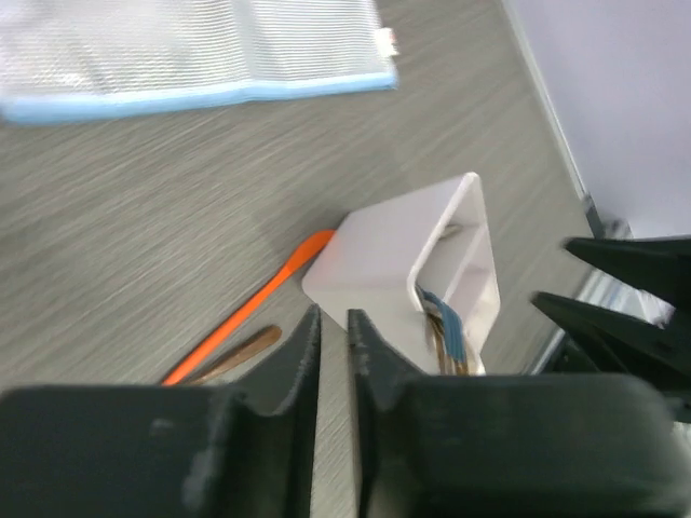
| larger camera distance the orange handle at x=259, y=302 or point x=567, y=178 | point x=567, y=178 |
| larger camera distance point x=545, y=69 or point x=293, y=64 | point x=545, y=69 |
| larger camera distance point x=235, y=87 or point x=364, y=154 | point x=364, y=154 |
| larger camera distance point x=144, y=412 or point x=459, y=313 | point x=459, y=313 |
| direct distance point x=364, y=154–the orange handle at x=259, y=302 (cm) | 17.0 |
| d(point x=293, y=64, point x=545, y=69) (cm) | 47.2 |
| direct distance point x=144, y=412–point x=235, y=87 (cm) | 32.7 |
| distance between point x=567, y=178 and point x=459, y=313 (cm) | 37.3 |
